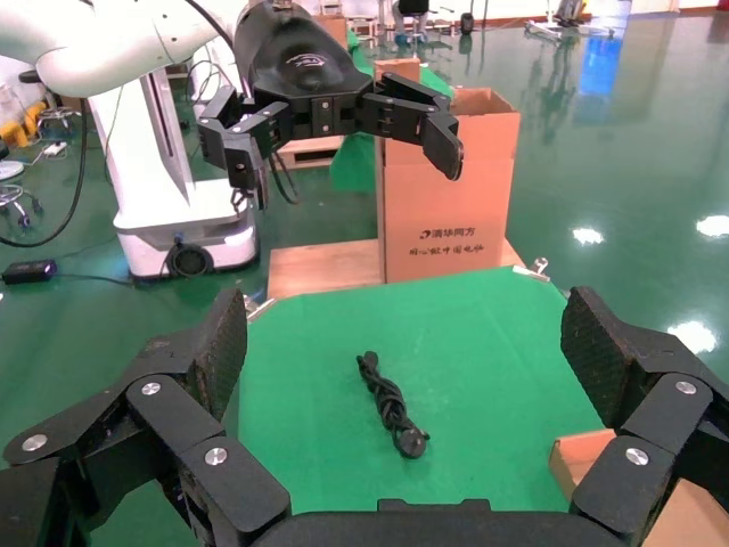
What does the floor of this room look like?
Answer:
It is a shiny green floor that reflects the lights.
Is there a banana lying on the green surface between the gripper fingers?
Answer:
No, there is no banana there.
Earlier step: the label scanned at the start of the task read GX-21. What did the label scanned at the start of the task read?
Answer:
GX-21
The point at (x=74, y=296) is less than 17 ft from camera, true?
Answer:
yes
For this image, is the camera closer to the tall cardboard carton at (x=449, y=194) or not, when compared with the point at (x=238, y=270)?
Answer:
yes
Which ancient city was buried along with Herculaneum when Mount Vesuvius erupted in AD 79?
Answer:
The city of Pompeii was buried in that eruption.
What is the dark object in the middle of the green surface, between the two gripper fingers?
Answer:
A bundled black cable
What is the distance between the camera and the point at (x=439, y=474)? No need to be exact. Use a full sentence.
Answer:
The camera's distance to the point at (x=439, y=474) comes out to 2 ft.
